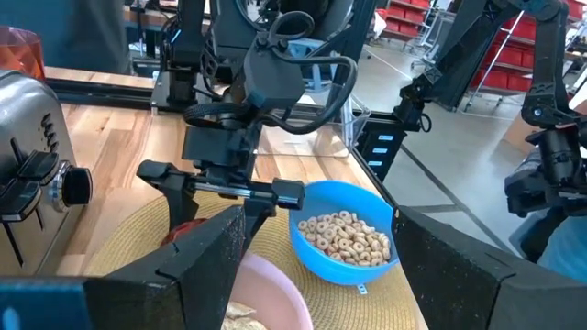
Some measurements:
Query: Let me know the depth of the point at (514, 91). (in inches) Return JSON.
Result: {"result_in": 187.6}
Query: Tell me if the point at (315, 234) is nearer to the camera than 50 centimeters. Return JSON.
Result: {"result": true}
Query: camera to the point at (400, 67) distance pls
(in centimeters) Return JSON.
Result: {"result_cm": 507.1}
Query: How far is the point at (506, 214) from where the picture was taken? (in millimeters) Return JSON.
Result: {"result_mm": 2394}
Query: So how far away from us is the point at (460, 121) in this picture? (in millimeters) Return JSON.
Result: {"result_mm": 4145}
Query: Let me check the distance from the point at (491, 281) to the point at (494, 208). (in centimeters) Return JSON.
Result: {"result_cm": 288.5}
